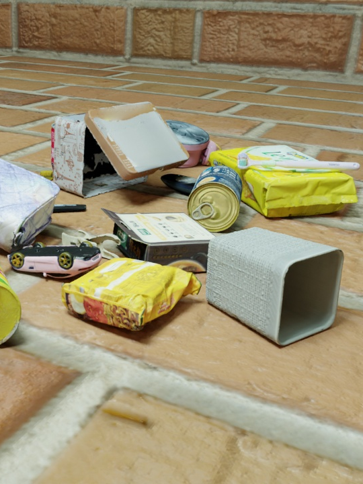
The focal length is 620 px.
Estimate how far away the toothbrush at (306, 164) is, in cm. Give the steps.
Edge pixels: (238, 160), (357, 162)
True size parallel to the image plane ≈ 18.9 cm
Size in the image = √((357 − 238)² + (162 − 160)²) = 119 px
Distance = focal length × true size / size in the image = 620 × 18.9 / 119 = 98.5 cm
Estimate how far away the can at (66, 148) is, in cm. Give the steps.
Edge pixels: (68, 118), (65, 178)
True size parallel to the image plane ≈ 11.3 cm
Size in the image = √((68 − 65)² + (178 − 118)²) = 60 px
Distance = focal length × true size / size in the image = 620 × 11.3 / 60 = 116.8 cm
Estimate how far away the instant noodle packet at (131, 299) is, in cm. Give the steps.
Edge pixels: (62, 299), (201, 284)
True size parallel to the image plane ≈ 15.1 cm
Size in the image = √((201 − 62)² + (299 − 284)²) = 140 px
Distance = focal length × true size / size in the image = 620 × 15.1 / 140 = 66.9 cm
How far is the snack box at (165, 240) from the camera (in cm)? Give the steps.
Edge pixels: (102, 210), (214, 237)
True size parallel to the image plane ≈ 14.9 cm
Size in the image = √((214 − 102)² + (237 − 210)²) = 115 px
Distance = focal length × true size / size in the image = 620 × 14.9 / 115 = 80.3 cm
